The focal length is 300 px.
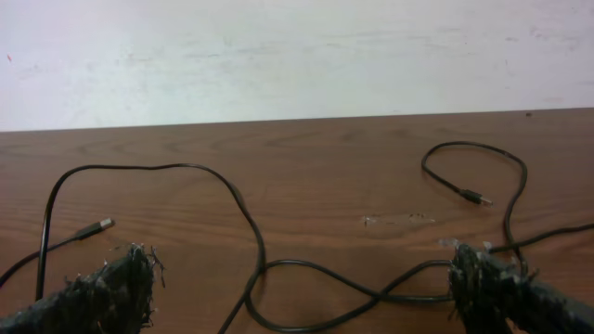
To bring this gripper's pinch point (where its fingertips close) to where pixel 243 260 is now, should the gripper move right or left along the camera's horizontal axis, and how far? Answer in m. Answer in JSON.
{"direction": "left", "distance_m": 0.053}

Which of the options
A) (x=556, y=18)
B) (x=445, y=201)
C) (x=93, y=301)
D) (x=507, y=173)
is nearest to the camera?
(x=93, y=301)

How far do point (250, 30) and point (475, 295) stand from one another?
54.4cm

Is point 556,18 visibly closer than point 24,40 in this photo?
Yes

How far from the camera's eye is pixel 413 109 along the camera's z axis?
57.2 centimetres

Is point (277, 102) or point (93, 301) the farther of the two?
point (277, 102)

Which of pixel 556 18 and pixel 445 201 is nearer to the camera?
pixel 445 201

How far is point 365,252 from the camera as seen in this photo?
1.005 feet

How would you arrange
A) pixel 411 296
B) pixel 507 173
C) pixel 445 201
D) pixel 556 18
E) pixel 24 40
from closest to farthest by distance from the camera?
pixel 411 296, pixel 445 201, pixel 507 173, pixel 556 18, pixel 24 40

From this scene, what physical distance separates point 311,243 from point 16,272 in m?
0.325

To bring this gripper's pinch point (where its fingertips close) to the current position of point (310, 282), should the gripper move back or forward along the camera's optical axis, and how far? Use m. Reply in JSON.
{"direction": "forward", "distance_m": 0.188}

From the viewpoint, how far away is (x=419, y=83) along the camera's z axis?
1.794 feet

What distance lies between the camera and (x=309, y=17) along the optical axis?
51.1cm

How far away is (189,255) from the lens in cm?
32.5

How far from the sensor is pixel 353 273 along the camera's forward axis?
0.940 ft

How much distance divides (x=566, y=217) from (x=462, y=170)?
0.120 m

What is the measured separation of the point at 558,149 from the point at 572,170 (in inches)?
2.18

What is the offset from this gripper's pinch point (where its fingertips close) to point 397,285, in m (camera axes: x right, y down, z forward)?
(0.094, 0.073, 0.176)

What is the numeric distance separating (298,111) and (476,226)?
37.8 centimetres

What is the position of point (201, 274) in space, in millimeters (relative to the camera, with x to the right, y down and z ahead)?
(-93, 109, 302)

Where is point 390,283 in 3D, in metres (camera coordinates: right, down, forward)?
(0.088, 0.108, 0.274)

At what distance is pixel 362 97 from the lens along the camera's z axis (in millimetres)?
571

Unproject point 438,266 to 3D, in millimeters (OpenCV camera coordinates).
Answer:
(137, 96, 284)

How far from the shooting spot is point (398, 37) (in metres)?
0.513

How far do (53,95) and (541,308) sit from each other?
0.848 metres

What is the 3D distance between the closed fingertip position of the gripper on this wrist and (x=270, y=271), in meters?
0.215

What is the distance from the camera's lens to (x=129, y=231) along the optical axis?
36.7 centimetres
